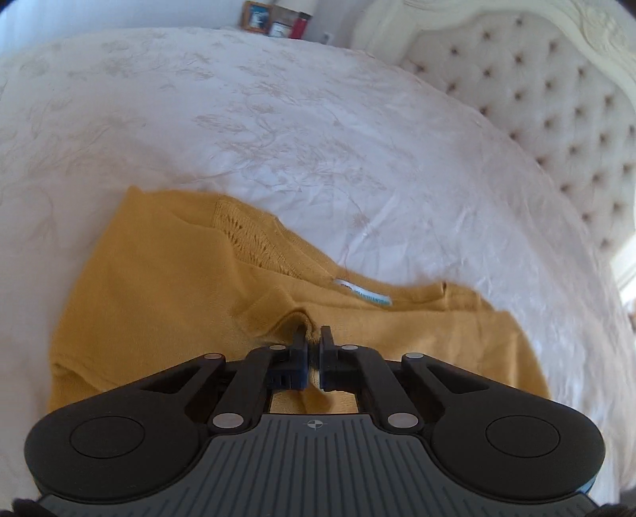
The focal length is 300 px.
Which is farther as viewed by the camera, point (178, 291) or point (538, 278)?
point (538, 278)

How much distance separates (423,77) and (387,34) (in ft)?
0.870

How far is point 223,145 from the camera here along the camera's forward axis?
0.265 meters

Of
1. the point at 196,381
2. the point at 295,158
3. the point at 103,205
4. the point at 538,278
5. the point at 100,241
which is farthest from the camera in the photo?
the point at 538,278

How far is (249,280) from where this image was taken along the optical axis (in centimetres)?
19.1

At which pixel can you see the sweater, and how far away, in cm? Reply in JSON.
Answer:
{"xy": [159, 302], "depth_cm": 15.3}

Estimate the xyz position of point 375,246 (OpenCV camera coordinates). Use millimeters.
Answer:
(57, -18, 271)

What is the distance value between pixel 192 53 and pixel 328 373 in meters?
0.541

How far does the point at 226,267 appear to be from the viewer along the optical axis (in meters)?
0.185

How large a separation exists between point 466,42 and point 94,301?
4.415 feet

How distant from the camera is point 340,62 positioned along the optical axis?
2.394 feet

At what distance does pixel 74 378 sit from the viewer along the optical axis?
105 millimetres

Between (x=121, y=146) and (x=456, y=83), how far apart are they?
1.201m

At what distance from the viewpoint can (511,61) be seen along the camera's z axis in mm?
739

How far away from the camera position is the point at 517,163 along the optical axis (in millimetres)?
723

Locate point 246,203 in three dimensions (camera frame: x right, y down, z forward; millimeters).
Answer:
(-55, -51, 233)

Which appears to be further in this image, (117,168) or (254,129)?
(254,129)

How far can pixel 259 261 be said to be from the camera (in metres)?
0.204
